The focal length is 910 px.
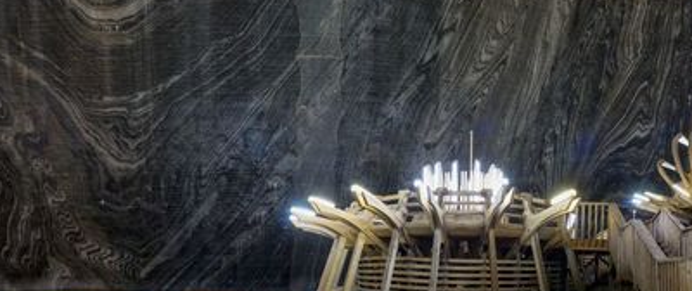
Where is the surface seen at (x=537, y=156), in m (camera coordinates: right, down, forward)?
(4.41, 0.26, 20.79)

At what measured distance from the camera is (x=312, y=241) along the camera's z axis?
68.7 ft

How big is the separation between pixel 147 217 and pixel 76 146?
2.32 metres

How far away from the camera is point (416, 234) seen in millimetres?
12721

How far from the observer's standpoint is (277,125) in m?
20.9

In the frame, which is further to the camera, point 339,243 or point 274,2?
point 274,2

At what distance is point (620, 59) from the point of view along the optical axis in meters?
20.7

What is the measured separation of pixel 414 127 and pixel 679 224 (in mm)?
12150

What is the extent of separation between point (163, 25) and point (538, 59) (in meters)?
8.72

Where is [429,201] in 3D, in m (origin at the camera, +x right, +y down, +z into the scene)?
(1.11, 0.74, 11.98)

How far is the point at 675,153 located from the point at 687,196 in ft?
2.28

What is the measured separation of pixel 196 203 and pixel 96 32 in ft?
14.9

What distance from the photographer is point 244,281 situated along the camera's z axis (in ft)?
68.4

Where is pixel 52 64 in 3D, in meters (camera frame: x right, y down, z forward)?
(-6.70, -1.84, 20.90)

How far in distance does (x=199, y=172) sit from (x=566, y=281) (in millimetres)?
8879

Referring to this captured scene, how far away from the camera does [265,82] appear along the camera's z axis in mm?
20826

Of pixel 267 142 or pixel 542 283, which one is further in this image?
pixel 267 142

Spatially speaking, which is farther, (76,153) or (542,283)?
(76,153)

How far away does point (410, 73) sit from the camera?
21007 millimetres

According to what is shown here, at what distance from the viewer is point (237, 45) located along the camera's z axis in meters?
20.8

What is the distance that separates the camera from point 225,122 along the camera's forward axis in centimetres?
2076
